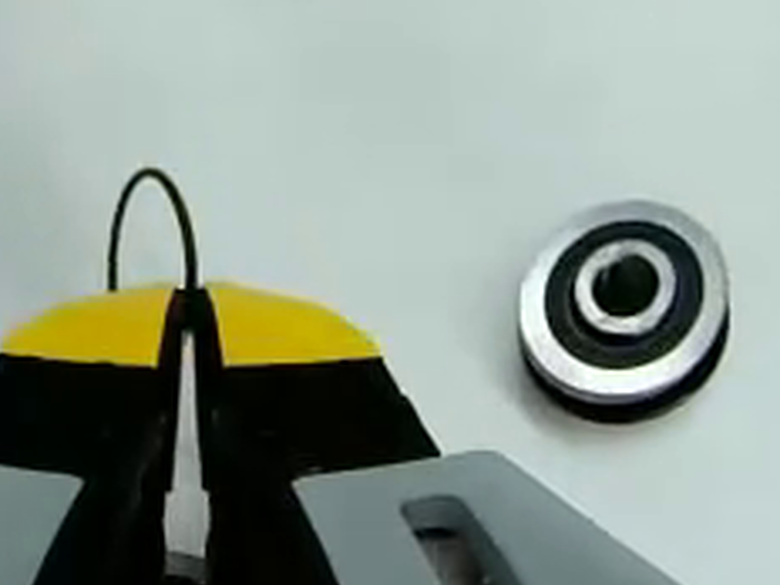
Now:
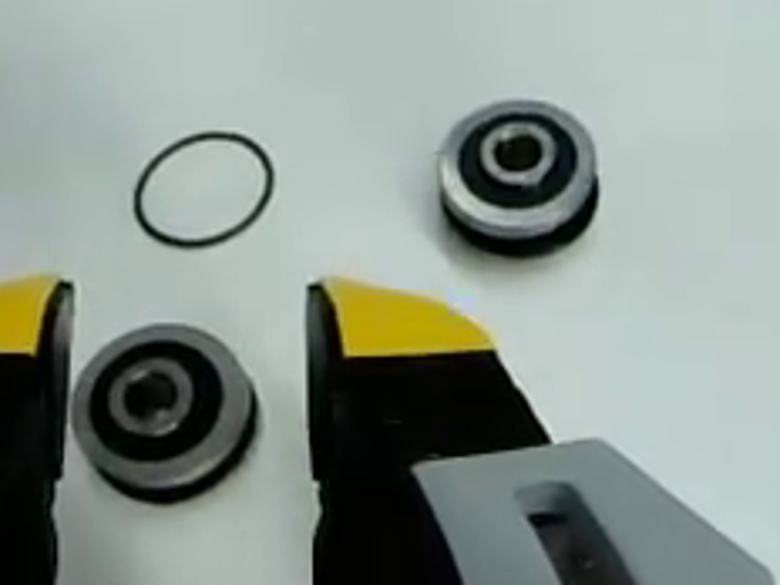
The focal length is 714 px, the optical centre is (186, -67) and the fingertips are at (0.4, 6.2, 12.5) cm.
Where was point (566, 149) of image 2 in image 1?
[689, 271]
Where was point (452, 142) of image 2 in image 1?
[533, 275]
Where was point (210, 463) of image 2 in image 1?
out of view
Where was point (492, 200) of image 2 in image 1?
[593, 358]
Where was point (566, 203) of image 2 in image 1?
[689, 350]
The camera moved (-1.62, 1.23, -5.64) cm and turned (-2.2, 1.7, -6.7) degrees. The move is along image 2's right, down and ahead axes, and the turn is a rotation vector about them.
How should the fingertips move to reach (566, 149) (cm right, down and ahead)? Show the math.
In image 1: (689, 271)
Lens distortion: too large to triangulate
Estimated depth ≈ 15.6 cm
Right of the camera ≈ 9.6 cm
Down from the camera ≈ 5.5 cm
From the fingertips = (right, down, depth) - fingertips = (9.6, 5.5, 15.6) - (0.4, 6.2, 12.5) = (9.2, -0.7, 3.1) cm
Is that point where the fingertips would close? no
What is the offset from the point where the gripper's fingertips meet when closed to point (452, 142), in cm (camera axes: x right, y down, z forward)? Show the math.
In image 1: (533, 275)
Lens distortion: too large to triangulate
Estimated depth ≈ 17.3 cm
Right of the camera ≈ 7.0 cm
Down from the camera ≈ 5.5 cm
From the fingertips = (right, down, depth) - fingertips = (7.0, 5.5, 17.3) - (0.4, 6.2, 12.5) = (6.6, -0.7, 4.8) cm
Is that point where the fingertips would close? no
